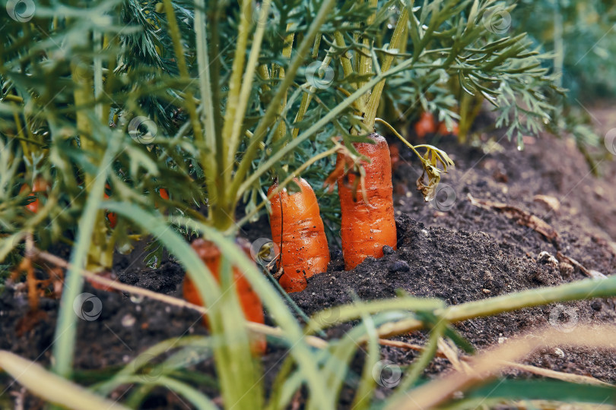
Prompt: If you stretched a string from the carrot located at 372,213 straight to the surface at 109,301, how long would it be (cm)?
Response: 18.7 cm

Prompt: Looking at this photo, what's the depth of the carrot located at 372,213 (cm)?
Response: 43.8 cm

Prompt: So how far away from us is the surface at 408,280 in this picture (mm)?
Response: 411 mm

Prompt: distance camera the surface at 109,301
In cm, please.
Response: 31.5 cm

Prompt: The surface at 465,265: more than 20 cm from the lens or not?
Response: Yes

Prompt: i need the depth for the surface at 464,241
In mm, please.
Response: 461 mm

